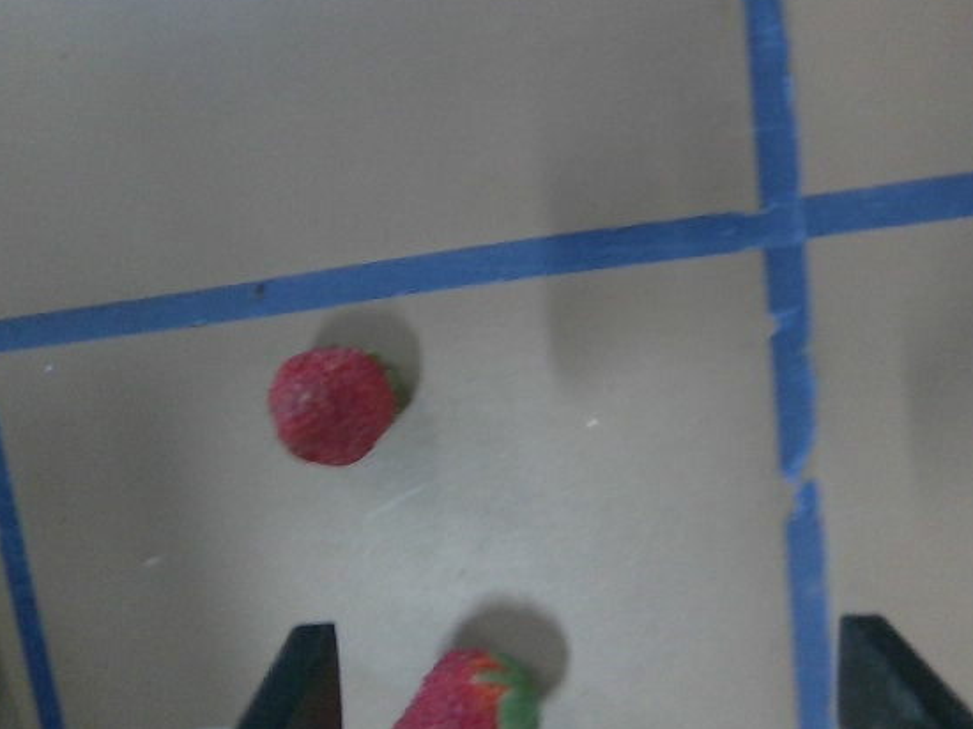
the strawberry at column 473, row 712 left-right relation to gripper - Left
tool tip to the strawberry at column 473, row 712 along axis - 4.0 centimetres
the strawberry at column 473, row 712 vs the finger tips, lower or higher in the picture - Lower
